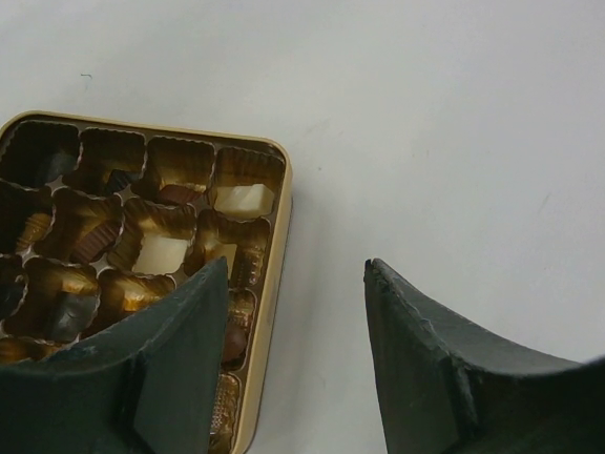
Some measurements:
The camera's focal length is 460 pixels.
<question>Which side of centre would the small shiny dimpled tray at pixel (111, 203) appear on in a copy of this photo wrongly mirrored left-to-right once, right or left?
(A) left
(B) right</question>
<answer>(B) right</answer>
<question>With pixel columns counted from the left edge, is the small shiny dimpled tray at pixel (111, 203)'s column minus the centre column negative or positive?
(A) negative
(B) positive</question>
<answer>(A) negative</answer>
